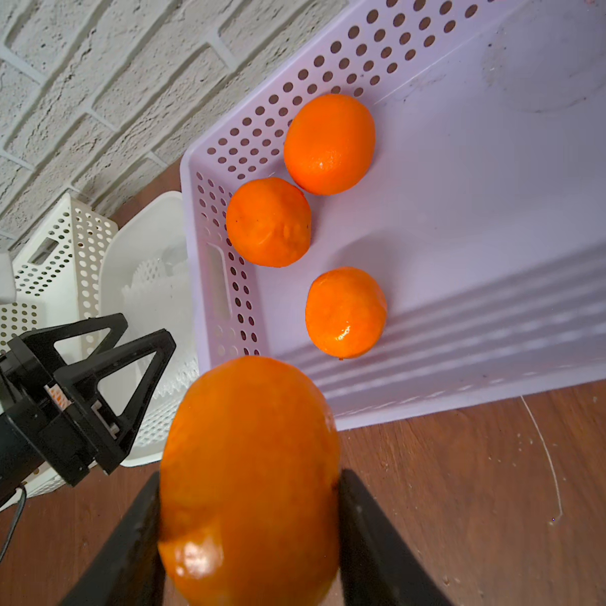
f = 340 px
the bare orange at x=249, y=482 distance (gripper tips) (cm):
2.3
